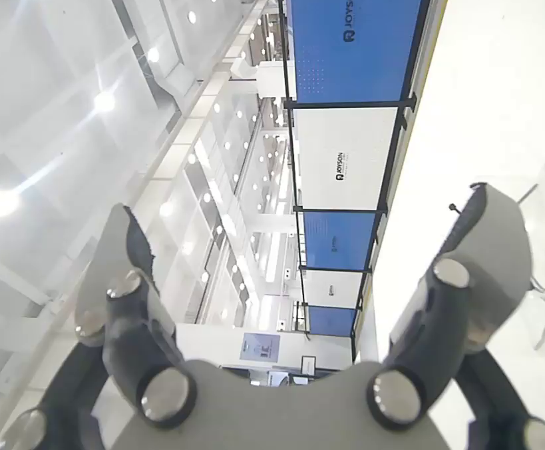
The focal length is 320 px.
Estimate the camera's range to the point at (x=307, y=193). 3.43 m
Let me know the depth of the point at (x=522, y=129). 0.21 m
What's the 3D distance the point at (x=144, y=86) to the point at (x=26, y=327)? 3.43 m
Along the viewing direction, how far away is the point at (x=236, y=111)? 5.75 m
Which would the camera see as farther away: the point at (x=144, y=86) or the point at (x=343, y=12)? the point at (x=144, y=86)
